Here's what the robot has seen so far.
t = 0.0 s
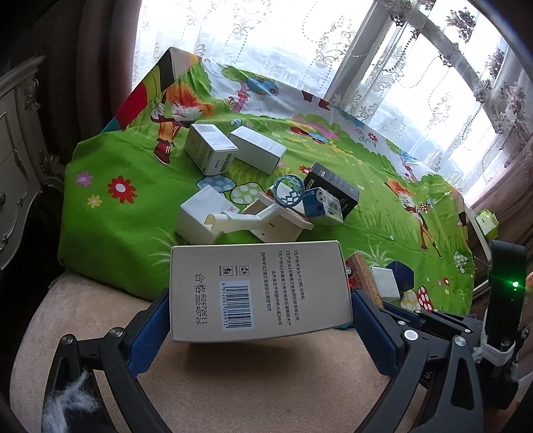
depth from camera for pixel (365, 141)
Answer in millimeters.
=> 558 mm
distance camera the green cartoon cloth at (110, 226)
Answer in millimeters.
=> 144 mm
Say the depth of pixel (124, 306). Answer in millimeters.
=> 129 mm
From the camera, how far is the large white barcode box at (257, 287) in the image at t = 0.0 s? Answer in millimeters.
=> 98 mm
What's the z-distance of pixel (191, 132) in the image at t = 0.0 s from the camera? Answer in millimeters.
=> 241 mm
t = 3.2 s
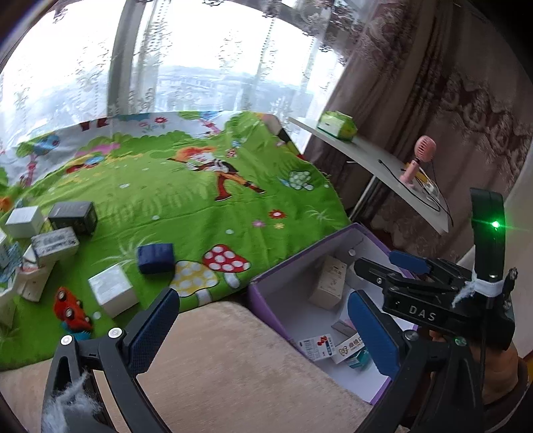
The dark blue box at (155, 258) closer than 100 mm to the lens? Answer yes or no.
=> no
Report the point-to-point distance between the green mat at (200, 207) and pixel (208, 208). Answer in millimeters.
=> 16 mm
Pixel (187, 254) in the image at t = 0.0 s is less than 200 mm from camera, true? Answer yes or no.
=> yes
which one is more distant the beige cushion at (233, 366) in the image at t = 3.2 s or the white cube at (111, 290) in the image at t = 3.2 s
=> the white cube
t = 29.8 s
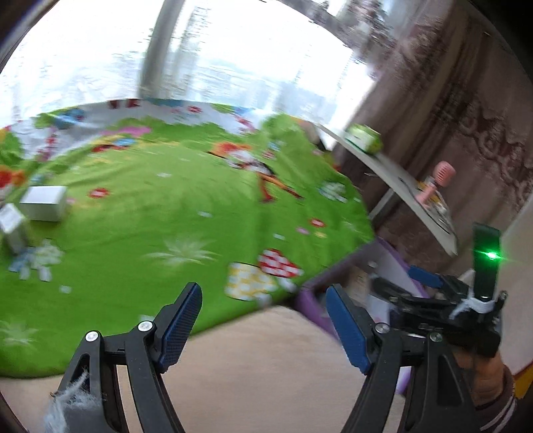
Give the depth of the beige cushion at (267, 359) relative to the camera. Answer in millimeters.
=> 156 mm
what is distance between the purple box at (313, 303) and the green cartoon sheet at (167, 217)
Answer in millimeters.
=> 236 mm
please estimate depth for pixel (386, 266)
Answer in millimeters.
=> 440 mm
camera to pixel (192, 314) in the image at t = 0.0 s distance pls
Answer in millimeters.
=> 88 mm
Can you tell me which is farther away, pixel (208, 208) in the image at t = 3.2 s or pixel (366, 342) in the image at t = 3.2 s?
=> pixel (208, 208) in the image at t = 3.2 s
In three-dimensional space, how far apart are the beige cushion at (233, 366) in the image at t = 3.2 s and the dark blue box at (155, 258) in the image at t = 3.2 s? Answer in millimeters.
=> 156 mm
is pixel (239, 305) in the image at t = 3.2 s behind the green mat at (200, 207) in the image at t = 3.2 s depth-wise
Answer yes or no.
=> no
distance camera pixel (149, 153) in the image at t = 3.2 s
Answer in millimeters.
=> 441 mm
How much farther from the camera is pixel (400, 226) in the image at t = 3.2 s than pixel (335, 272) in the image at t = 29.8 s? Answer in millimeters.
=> 1007 mm
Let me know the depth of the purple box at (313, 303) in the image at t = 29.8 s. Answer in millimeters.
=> 252 mm
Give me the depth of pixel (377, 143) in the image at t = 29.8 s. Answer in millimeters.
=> 636 mm
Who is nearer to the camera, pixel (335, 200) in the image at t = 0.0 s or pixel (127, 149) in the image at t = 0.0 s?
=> pixel (127, 149) in the image at t = 0.0 s
